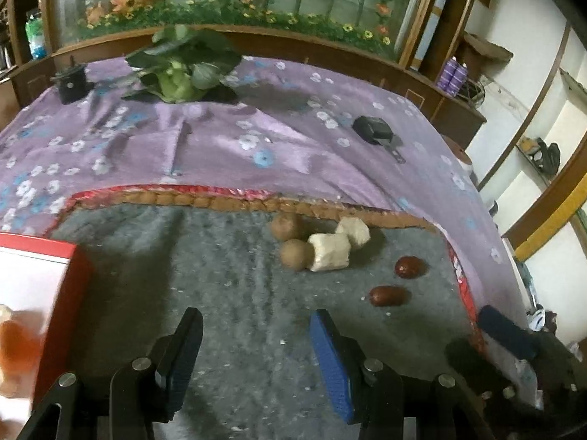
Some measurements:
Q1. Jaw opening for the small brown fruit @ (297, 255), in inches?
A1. 0.9 in.

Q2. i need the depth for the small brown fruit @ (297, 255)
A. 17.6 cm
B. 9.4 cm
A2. A

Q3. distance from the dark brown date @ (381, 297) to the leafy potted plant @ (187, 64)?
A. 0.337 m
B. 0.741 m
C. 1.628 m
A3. A

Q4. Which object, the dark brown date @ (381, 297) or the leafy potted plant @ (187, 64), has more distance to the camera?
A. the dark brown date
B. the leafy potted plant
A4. B

